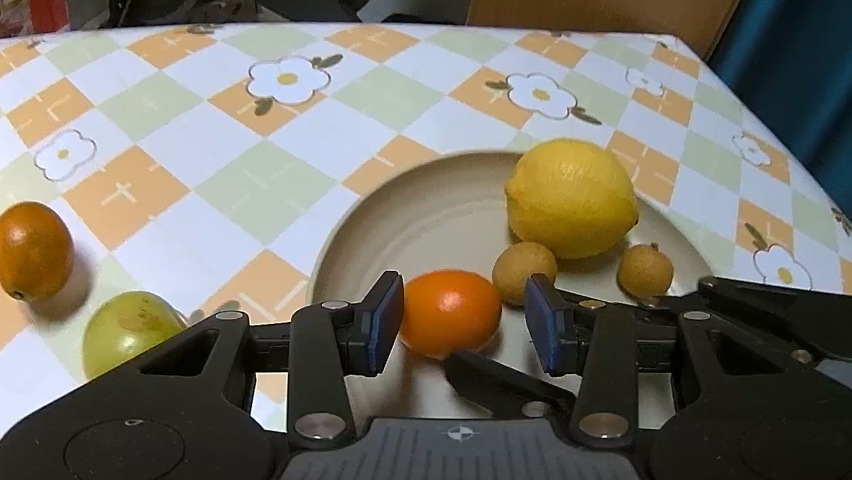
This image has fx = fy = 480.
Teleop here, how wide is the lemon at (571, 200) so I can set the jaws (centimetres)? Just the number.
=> 6
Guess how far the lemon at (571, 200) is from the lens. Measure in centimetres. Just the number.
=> 20
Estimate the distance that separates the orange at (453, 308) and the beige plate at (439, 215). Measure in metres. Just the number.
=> 0.07
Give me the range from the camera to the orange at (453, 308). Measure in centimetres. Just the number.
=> 17
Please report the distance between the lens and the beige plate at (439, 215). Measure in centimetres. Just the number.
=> 23
